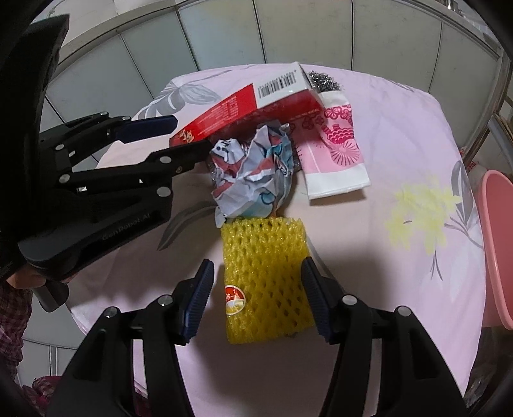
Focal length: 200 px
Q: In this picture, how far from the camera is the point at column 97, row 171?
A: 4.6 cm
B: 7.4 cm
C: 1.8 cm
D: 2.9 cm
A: B
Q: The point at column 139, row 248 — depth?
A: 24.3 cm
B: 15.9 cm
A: B
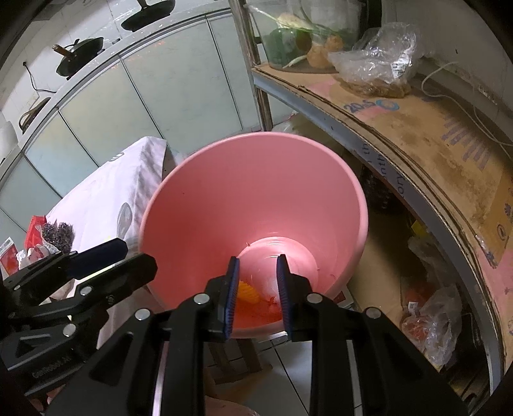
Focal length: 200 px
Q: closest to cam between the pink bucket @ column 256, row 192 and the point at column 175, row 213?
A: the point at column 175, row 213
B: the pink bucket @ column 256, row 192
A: A
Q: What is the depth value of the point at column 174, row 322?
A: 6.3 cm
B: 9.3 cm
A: A
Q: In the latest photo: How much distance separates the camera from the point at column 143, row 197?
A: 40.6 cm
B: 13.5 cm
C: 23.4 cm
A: C
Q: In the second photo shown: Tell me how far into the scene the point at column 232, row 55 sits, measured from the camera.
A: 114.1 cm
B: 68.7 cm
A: B
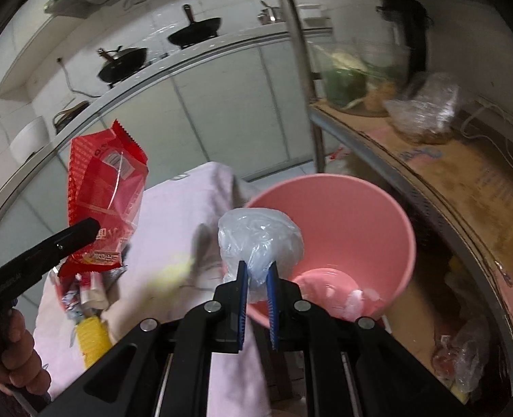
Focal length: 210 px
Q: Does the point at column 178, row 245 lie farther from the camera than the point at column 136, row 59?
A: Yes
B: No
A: B
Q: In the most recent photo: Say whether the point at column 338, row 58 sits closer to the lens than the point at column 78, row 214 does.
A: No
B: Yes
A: A
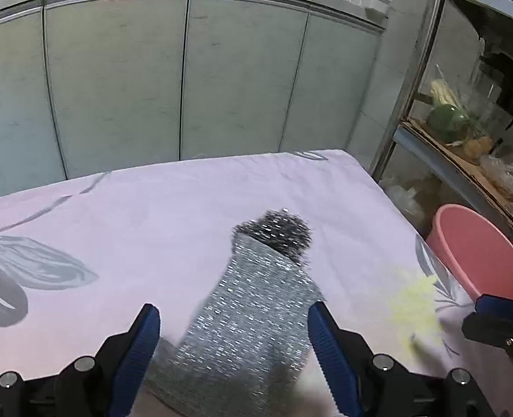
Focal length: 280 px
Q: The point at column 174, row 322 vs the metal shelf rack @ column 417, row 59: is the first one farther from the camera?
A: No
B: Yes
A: A
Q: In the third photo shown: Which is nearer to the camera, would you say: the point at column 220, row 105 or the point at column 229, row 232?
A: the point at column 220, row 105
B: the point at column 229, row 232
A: B
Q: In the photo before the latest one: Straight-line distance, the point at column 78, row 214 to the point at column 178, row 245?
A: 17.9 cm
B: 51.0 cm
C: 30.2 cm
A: A
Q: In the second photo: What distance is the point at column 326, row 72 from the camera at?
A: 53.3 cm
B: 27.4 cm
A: B
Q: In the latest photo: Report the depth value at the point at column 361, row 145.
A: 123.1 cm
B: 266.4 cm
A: A
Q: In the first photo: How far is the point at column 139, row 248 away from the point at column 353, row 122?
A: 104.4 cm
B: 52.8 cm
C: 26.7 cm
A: C
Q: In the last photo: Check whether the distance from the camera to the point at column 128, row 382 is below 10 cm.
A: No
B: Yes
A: B
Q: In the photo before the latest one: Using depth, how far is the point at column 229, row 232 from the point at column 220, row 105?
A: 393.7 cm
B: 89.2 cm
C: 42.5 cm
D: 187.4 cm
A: B
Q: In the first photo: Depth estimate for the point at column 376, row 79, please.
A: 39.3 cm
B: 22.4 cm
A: B
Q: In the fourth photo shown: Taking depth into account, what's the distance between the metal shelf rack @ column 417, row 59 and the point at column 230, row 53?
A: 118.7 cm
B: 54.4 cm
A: B
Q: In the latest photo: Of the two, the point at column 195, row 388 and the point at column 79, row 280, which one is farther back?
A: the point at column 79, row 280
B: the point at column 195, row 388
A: A
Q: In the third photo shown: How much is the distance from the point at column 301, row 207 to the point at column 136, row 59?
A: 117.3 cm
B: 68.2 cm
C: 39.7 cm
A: A
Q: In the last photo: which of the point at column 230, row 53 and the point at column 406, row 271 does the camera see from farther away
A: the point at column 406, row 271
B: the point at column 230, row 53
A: B
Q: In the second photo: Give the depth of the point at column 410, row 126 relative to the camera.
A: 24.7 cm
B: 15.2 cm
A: B
